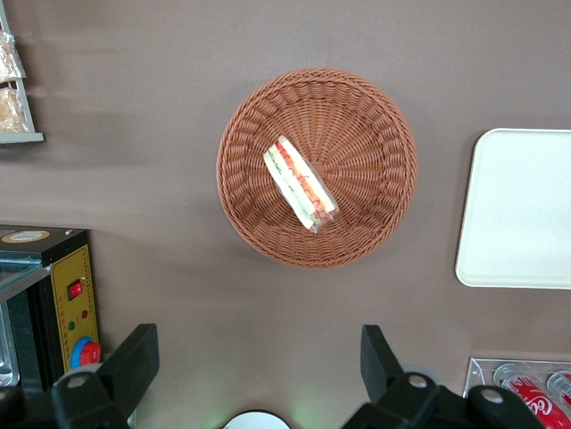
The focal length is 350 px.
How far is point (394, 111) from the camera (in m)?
0.48
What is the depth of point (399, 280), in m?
0.60
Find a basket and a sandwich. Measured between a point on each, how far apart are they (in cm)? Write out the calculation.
Basket: pixel (375, 144), depth ~ 53.2 cm
Sandwich: pixel (301, 185), depth ~ 47.2 cm
Gap across the image ~ 13.5 cm
Depth gap = 53.2 - 47.2 = 6.0 cm
Straight-line distance = sqrt(gap across the image**2 + depth gap**2) = sqrt(13.5**2 + 6.0**2) = 14.8 cm
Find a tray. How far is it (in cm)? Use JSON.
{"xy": [522, 210], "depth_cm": 56.4}
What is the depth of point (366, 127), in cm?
52.6
